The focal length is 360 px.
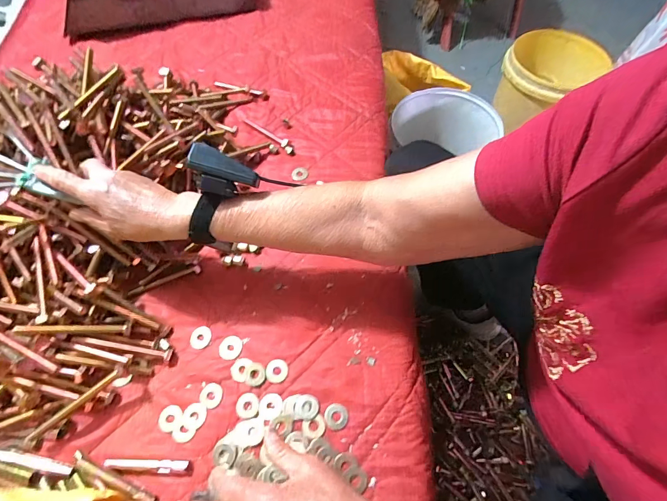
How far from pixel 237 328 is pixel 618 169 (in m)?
0.391

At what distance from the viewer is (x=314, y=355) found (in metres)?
0.420

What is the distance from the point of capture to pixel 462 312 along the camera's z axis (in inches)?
31.00

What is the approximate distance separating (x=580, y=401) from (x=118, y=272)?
51.1 cm

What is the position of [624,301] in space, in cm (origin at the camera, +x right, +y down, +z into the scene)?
(19.6, 3.4, 24.0)

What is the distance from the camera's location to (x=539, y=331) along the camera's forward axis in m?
0.330

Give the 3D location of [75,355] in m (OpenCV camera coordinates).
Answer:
(-0.284, 0.115, 0.393)

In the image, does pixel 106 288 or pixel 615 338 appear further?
pixel 106 288

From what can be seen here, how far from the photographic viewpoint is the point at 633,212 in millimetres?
208

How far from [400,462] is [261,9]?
2.837 feet

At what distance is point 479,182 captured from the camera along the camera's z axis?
0.262 m

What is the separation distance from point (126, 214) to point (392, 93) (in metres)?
0.937

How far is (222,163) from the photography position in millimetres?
353

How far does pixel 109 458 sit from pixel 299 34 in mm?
775

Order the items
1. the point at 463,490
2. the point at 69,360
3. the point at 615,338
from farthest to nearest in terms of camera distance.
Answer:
the point at 463,490
the point at 69,360
the point at 615,338

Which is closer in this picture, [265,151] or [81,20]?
[265,151]

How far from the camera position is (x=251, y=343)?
42.7 centimetres

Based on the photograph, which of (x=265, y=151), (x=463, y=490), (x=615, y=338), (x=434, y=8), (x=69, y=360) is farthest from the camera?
(x=434, y=8)

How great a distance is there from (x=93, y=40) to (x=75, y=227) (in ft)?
1.722

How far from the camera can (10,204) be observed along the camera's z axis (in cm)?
41.2

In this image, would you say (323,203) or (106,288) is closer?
(323,203)

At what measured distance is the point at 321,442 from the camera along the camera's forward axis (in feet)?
1.226

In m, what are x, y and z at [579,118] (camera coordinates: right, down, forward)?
(0.147, -0.079, 0.214)
